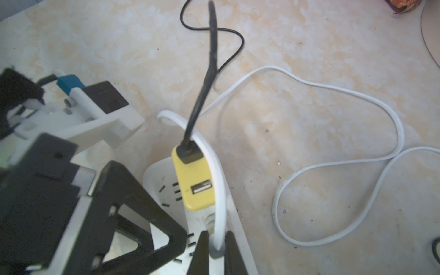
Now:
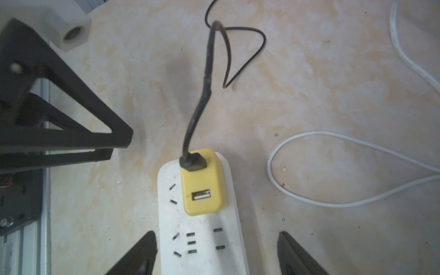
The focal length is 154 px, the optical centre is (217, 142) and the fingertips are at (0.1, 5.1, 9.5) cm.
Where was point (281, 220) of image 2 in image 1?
[282, 212]
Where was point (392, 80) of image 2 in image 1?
[355, 76]
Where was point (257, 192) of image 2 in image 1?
[256, 189]
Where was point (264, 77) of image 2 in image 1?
[248, 76]
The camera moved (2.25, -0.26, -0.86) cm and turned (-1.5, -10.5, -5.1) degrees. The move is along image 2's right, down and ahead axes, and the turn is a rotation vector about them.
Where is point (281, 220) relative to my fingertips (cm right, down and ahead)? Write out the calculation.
In image 1: (282, 212)
Lens distortion: small
Corrected for the turn = (282, 212) rotated by (1.5, 10.5, 5.1) degrees = (310, 221)
Shift in x = 310 - 281 = 29 px
Pixels from centre = 310 - 217 = 93 px
Depth = (focal length * move right - pixels from centre * move ahead) / shift = (154 * 2.25 - 93 * (-0.86)) / 29 = (346.5 - (-79.98)) / 29 = 426.48 / 29 = 14.7 cm
Right of the camera ~ 6.1 cm
Down from the camera ~ 6.9 cm
From the fingertips = (right, down, depth) - fingertips = (6.1, 6.9, 14.7) - (0.1, 5.1, 9.5) = (6.0, 1.8, 5.2) cm
Is that point where the fingertips would close? no
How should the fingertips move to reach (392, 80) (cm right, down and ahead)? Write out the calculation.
In image 1: (355, 76)
Lens distortion: small
Corrected for the turn = (355, 76) rotated by (1.5, 10.5, 5.1) degrees = (427, 73)
Shift in x = 427 - 392 = 35 px
Pixels from centre = 427 - 217 = 210 px
Depth = (focal length * move right - pixels from centre * move ahead) / shift = (154 * 2.25 - 210 * (-0.86)) / 35 = (346.5 - (-180.6)) / 35 = 527.1 / 35 = 15.1 cm
Right of the camera ~ 17.1 cm
Down from the camera ~ -5.7 cm
From the fingertips = (right, down, depth) - fingertips = (17.1, -5.7, 15.1) - (0.1, 5.1, 9.5) = (17.0, -10.8, 5.6) cm
Is that point where the fingertips would close? no
